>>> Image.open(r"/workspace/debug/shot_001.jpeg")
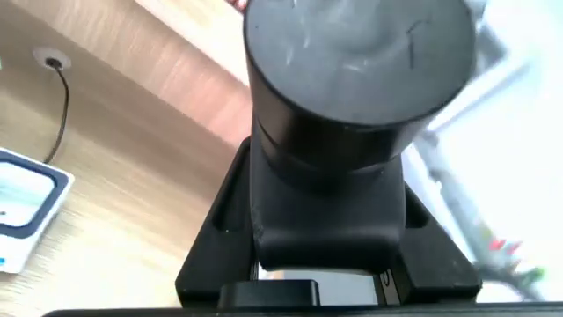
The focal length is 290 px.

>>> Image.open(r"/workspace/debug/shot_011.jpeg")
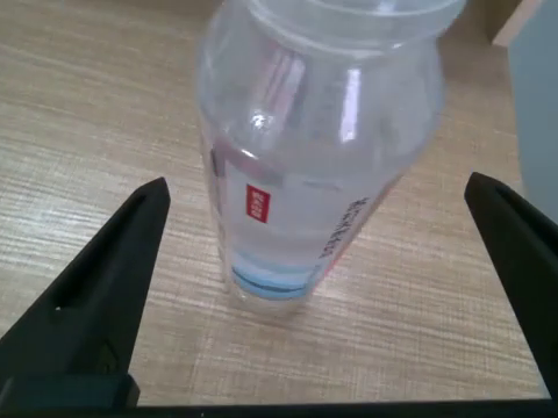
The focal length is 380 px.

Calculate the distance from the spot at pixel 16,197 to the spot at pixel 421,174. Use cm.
26.3 cm

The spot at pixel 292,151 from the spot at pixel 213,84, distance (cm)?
2.3 cm

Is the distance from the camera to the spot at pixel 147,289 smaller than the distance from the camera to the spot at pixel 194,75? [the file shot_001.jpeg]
Yes

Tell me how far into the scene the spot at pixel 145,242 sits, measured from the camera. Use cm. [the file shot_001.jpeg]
46.5 cm

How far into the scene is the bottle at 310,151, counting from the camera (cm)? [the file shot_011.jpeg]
7.7 cm

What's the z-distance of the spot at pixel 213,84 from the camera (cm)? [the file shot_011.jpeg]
8.1 cm

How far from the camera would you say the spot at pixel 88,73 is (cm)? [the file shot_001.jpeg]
57.0 cm

